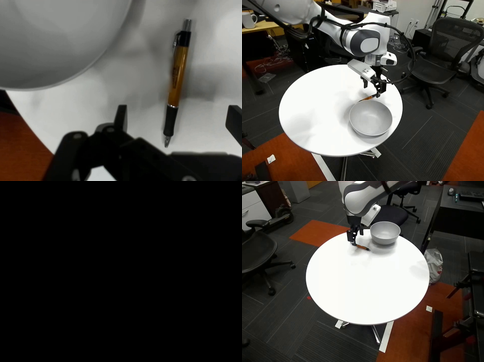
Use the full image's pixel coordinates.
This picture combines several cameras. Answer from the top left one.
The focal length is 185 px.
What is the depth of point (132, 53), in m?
0.190
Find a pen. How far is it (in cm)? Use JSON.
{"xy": [179, 73], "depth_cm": 18.4}
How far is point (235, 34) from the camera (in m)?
0.180
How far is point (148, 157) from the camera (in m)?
0.084
